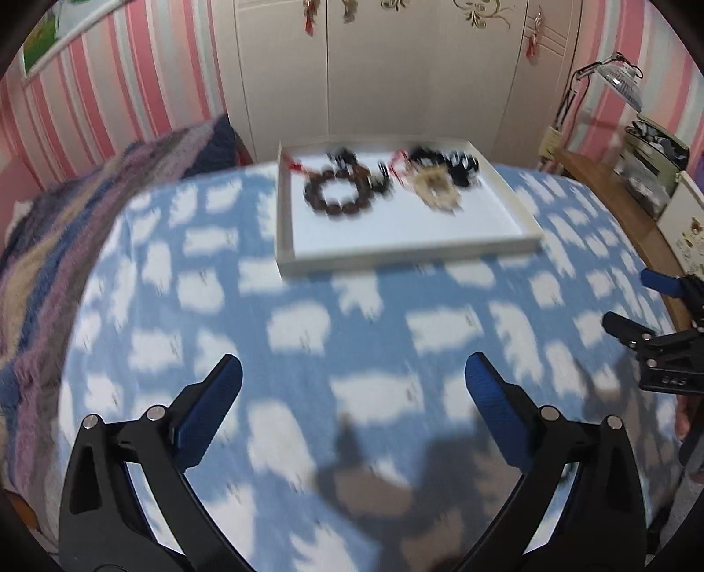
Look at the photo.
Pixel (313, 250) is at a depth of 29.5 cm.
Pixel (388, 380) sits 21.8 cm from the camera.
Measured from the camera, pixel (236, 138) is 92.8 cm away.
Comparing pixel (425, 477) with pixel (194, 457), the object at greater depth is pixel (425, 477).
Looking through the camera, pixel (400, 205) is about 34.3 cm away.
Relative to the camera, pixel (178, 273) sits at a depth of 26.7 cm.
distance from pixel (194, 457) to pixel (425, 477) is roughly 18.3 cm
